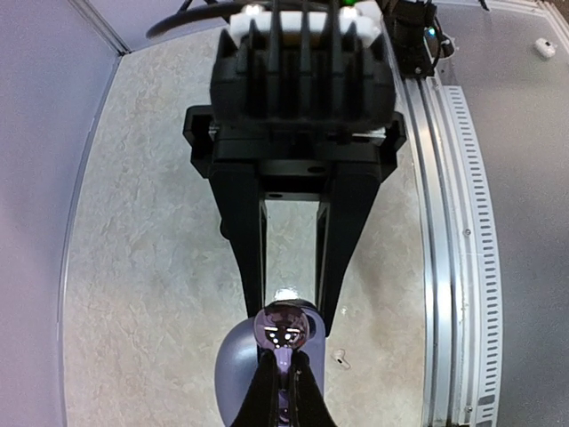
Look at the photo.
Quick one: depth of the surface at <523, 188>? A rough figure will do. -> 16in.
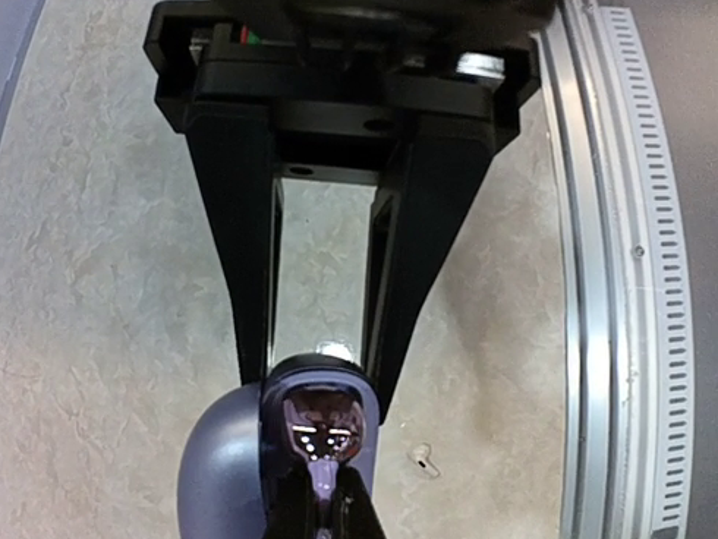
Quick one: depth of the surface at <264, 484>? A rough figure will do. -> 4in.
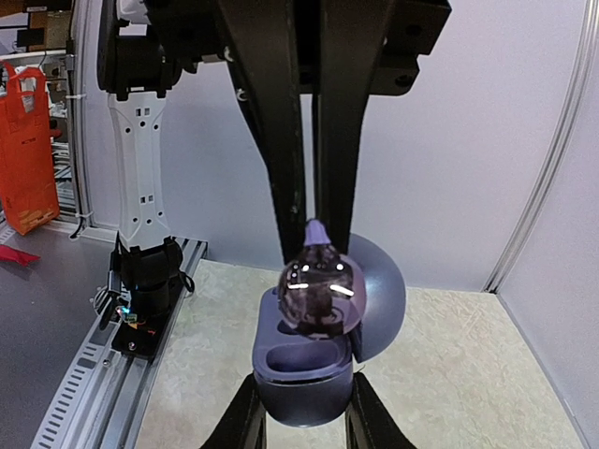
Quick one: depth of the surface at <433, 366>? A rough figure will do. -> 19in.
